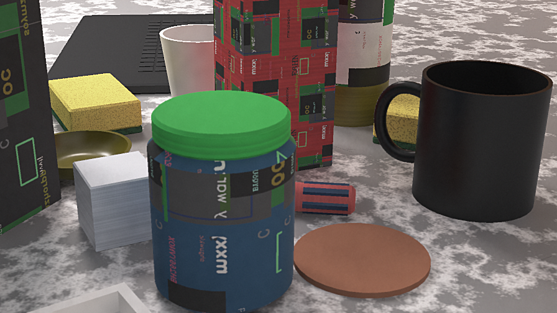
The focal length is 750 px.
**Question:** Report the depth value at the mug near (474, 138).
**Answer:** I'd say 51 cm.

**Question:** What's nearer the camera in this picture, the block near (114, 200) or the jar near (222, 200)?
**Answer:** The jar, by the look of it.

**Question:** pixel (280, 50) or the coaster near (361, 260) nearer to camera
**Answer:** It's the coaster near (361, 260).

